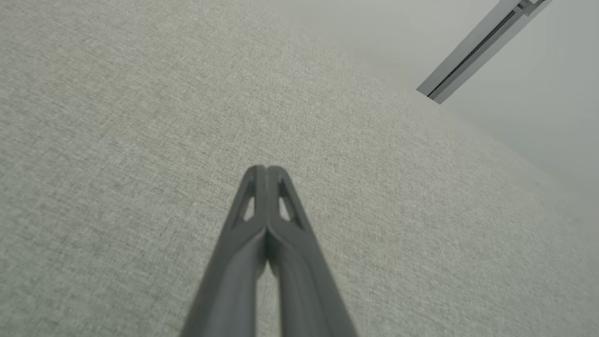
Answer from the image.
Looking through the camera, the spot at (x=556, y=119) is about 719 millimeters away.
Looking through the camera, the spot at (x=219, y=136) is about 197 millimeters away.
Looking through the camera, the spot at (x=436, y=274) is about 212 millimeters away.
Looking through the camera, the spot at (x=135, y=203) is about 150 millimeters away.
